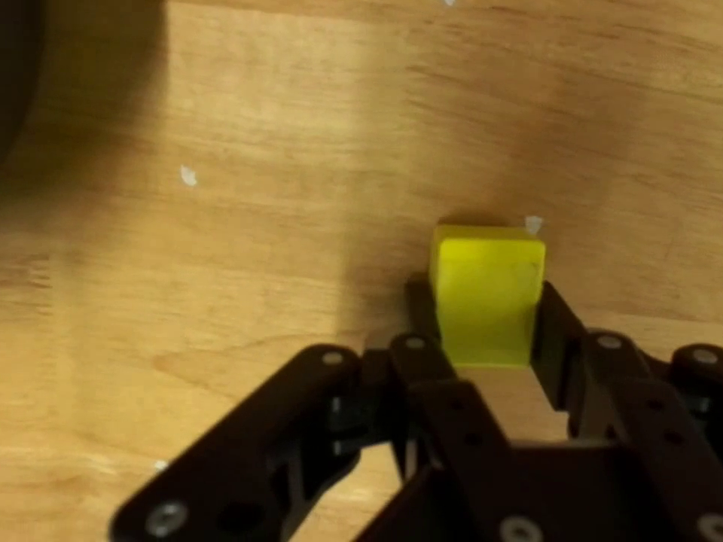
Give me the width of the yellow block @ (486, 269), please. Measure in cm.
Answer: 2.9
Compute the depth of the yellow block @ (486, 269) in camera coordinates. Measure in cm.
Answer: 15.0
